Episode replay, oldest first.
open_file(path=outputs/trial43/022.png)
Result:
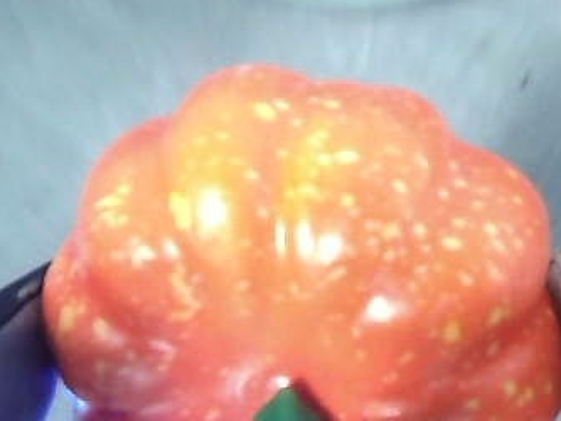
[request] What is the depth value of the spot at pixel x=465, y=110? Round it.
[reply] around 34 cm
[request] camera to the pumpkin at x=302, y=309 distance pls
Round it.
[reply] around 10 cm
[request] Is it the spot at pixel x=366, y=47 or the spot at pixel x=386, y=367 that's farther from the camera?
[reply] the spot at pixel x=366, y=47
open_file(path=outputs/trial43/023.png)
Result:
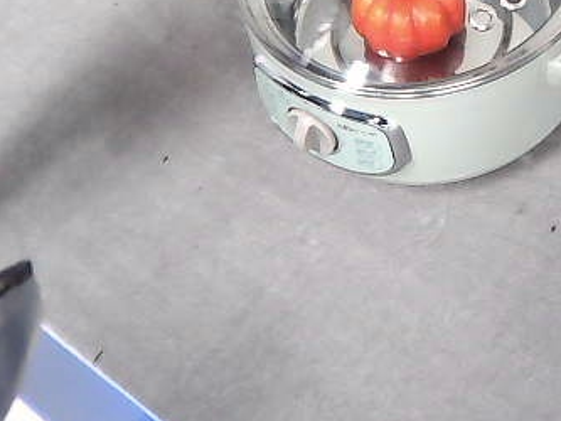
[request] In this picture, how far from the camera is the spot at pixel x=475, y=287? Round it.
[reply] around 51 cm
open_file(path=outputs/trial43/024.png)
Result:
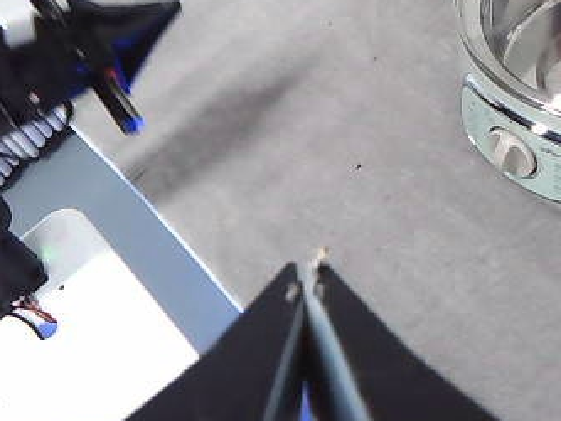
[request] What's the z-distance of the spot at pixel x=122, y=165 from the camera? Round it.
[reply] around 72 cm
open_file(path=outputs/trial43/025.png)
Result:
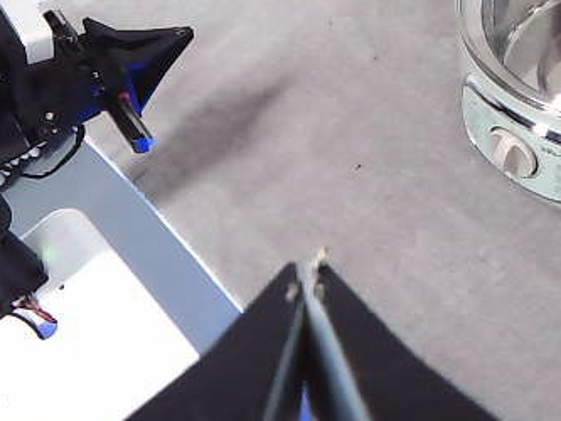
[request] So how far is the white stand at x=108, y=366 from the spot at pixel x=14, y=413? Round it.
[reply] around 8 cm
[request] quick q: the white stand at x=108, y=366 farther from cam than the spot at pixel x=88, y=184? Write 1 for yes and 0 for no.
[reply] 0
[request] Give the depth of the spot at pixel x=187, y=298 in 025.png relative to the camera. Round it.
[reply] around 63 cm
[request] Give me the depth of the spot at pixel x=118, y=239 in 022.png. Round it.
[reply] around 10 cm
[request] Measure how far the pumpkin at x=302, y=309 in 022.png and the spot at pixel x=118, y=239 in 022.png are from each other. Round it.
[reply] around 3 cm
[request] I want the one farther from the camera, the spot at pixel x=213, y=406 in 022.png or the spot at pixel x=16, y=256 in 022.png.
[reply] the spot at pixel x=16, y=256 in 022.png
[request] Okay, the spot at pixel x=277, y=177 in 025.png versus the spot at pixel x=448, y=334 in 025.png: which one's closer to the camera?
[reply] the spot at pixel x=448, y=334 in 025.png
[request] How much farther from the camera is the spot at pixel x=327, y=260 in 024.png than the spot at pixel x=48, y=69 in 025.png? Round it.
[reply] 11 cm
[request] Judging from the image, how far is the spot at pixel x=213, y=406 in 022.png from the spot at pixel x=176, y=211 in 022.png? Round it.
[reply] around 3 cm
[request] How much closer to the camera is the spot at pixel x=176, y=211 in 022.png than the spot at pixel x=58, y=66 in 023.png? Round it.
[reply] 57 cm
